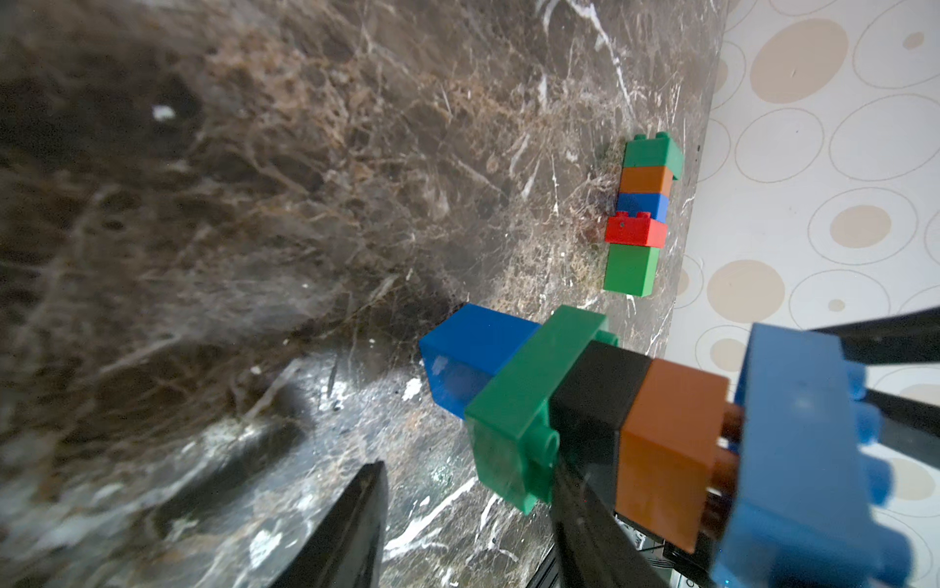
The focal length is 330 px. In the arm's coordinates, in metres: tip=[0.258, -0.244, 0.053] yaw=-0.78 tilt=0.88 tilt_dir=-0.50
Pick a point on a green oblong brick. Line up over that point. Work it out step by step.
Green oblong brick: pixel (514, 439)
Spot straight below the gripper: (376, 418)
Error right in the image ≈ 0.005 m
Error up in the image ≈ 0.016 m (measured in the arm's xy plane; from this camera angle, the point appears below the landing spot)
Image right, in the arm's axes = (cos(yaw), sin(yaw)) = (cos(-0.78), sin(-0.78)) = (0.711, -0.703)
Image up, in the arm's axes = (-sin(yaw), cos(yaw)) = (0.703, 0.711)
Move = error right × image right + error up × image up = 0.005 × (0.711, -0.703) + 0.016 × (0.703, 0.711) = (0.015, 0.008) m
New position = tip + move = (0.258, -0.244) + (0.015, 0.008) = (0.273, -0.236) m
Distance to move = √(0.015² + 0.008²) = 0.017 m
Already lined up (within 0.02 m)? 0.017 < 0.02, so yes
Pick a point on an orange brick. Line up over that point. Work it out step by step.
Orange brick: pixel (670, 431)
Spot straight below the gripper: (376, 418)
Error right in the image ≈ 0.026 m
Error up in the image ≈ 0.022 m (measured in the arm's xy plane; from this camera angle, the point appears below the landing spot)
Image right, in the arm's axes = (cos(yaw), sin(yaw)) = (cos(-0.78), sin(-0.78)) = (0.711, -0.703)
Image up, in the arm's axes = (-sin(yaw), cos(yaw)) = (0.703, 0.711)
Move = error right × image right + error up × image up = 0.026 × (0.711, -0.703) + 0.022 × (0.703, 0.711) = (0.034, -0.003) m
New position = tip + move = (0.258, -0.244) + (0.034, -0.003) = (0.292, -0.247) m
Distance to move = √(0.034² + (-0.003)²) = 0.034 m
Already lined up (within 0.02 m)? 0.034 ≥ 0.02, so no
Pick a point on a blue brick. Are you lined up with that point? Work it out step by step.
Blue brick: pixel (478, 339)
Spot straight below the gripper: (376, 418)
Error right in the image ≈ 0.033 m
Error up in the image ≈ 0.025 m
Image right, in the arm's axes = (cos(yaw), sin(yaw)) = (cos(-0.78), sin(-0.78)) = (0.711, -0.703)
Image up, in the arm's axes = (-sin(yaw), cos(yaw)) = (0.703, 0.711)
Move = error right × image right + error up × image up = 0.033 × (0.711, -0.703) + 0.025 × (0.703, 0.711) = (0.041, -0.005) m
New position = tip + move = (0.258, -0.244) + (0.041, -0.005) = (0.299, -0.249) m
Distance to move = √(0.041² + (-0.005)²) = 0.041 m
Lined up (within 0.02 m)? 0.041 ≥ 0.02, so no
